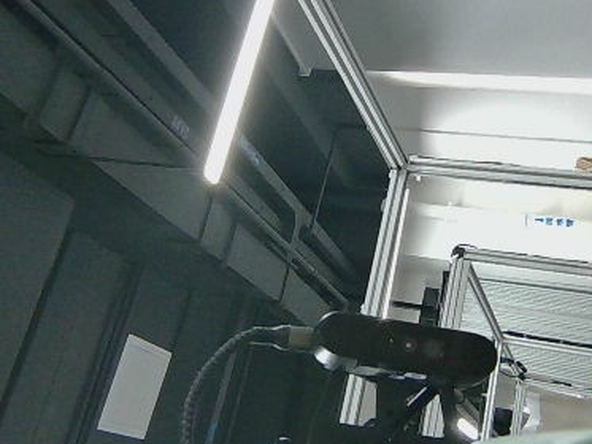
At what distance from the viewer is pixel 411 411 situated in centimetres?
34.6

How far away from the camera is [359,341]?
33.4 cm

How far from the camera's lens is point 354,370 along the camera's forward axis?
34.3 centimetres

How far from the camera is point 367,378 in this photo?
13.83 inches

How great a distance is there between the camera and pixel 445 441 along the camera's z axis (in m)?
0.35
